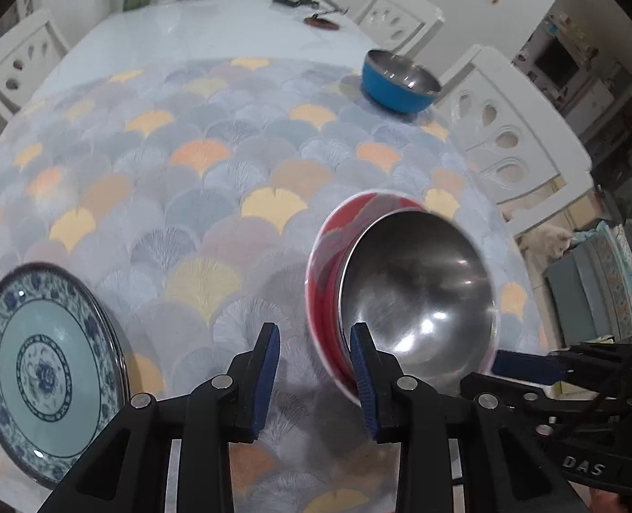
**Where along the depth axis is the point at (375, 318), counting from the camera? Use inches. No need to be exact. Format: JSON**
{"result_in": 6}

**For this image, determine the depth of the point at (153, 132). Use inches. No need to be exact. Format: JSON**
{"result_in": 9}

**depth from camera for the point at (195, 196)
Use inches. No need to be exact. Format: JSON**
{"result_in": 8}

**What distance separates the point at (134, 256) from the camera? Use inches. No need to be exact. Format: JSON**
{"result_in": 7}

